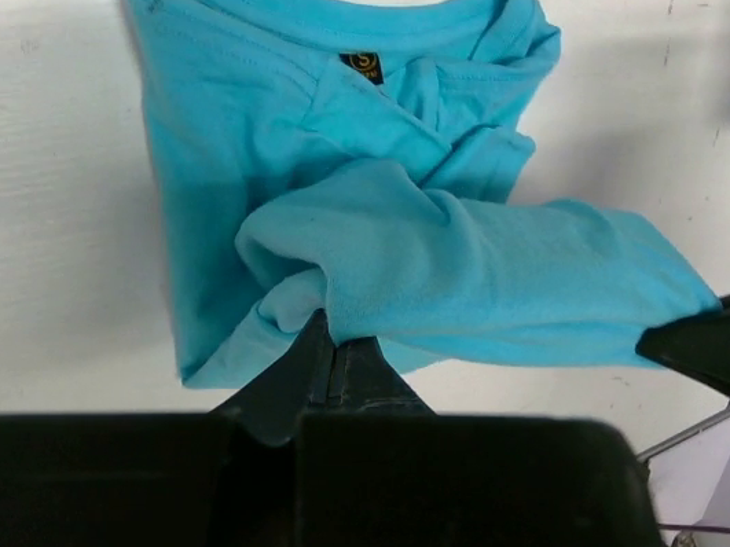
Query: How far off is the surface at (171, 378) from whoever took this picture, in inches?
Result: 11.6 inches
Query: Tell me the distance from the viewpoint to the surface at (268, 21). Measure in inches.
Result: 8.9 inches
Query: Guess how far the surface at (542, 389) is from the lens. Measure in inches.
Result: 18.2 inches
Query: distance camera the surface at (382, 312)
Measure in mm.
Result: 139 millimeters
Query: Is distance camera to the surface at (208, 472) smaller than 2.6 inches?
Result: yes
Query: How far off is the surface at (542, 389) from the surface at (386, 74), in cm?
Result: 31.3 centimeters
